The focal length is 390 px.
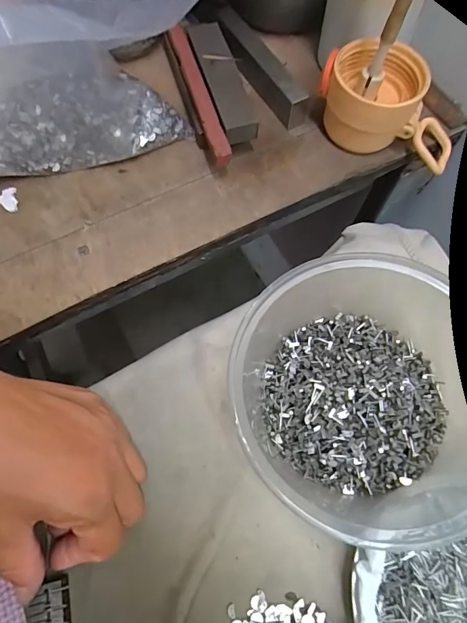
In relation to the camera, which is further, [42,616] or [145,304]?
[145,304]

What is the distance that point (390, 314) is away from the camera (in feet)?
0.851

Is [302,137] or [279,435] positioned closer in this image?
[279,435]

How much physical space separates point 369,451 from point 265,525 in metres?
0.075

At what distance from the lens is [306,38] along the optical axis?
1.139 feet

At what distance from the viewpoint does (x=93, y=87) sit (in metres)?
0.296

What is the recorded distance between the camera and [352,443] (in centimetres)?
22.4

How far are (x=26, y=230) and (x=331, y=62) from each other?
239mm

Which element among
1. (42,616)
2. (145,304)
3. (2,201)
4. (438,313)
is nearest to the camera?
(42,616)

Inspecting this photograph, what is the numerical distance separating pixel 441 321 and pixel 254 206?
14.8 cm

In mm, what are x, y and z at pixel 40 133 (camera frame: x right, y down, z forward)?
(-142, -130, 288)

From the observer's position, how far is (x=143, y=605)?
0.213m

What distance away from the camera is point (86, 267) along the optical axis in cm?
26.4

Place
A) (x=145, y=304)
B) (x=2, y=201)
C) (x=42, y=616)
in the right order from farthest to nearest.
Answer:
(x=145, y=304) > (x=2, y=201) > (x=42, y=616)

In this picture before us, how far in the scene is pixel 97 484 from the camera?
0.184 meters

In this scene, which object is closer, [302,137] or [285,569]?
[285,569]

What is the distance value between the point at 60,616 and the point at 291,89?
1.191 ft

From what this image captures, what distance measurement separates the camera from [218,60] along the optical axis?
290mm

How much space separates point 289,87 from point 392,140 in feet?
0.284

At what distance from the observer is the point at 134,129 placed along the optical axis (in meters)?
0.288

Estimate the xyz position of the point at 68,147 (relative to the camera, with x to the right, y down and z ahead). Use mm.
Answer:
(-121, -120, 287)

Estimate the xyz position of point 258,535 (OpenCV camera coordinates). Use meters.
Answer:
(0.015, 0.130, 0.228)

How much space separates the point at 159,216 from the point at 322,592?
0.825 feet
